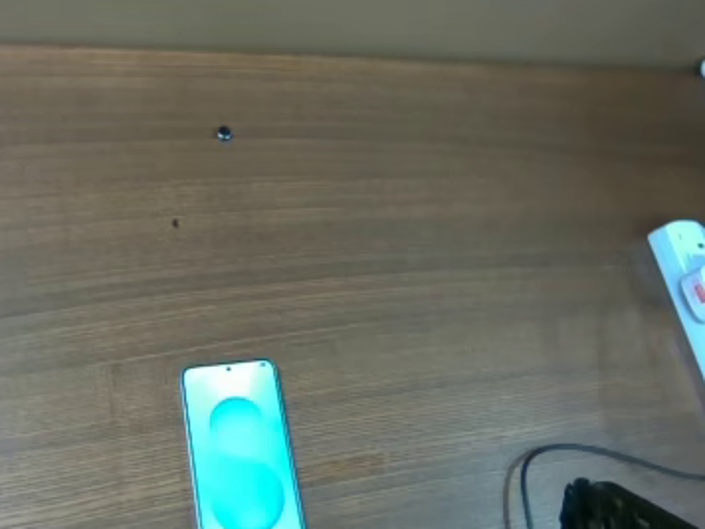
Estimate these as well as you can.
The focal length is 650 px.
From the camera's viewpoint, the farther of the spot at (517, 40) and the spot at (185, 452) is the spot at (517, 40).
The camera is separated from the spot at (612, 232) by 26 inches.
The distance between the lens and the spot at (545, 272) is 24 inches.
